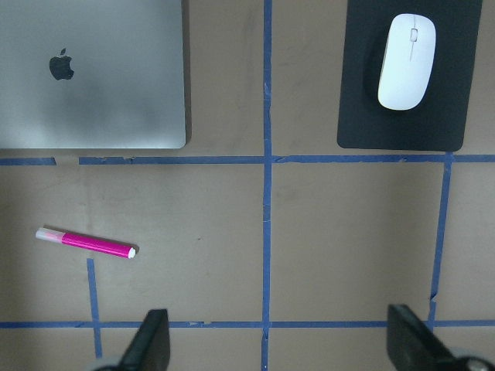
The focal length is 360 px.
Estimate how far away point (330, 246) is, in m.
0.49
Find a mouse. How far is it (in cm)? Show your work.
Location: (411, 40)
Edges: (398, 110), (416, 15)
Apparent span = sqrt((416 - 398)**2 + (110 - 15)**2) = 97 px
Physical span ~ 11.1 cm
Distance from the camera = focal length * physical span / apparent span = 360 * 11.1 / 97 = 41.2 cm
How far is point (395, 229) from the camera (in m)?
0.49
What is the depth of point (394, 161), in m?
0.47
